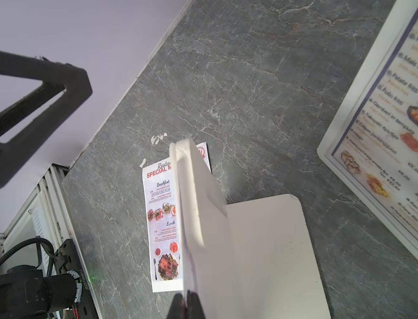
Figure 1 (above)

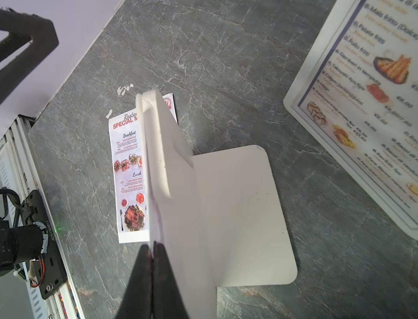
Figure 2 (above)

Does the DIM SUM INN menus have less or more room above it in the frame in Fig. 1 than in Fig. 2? more
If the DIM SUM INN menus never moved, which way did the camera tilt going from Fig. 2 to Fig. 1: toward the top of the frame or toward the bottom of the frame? toward the top of the frame
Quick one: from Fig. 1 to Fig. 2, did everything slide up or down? up
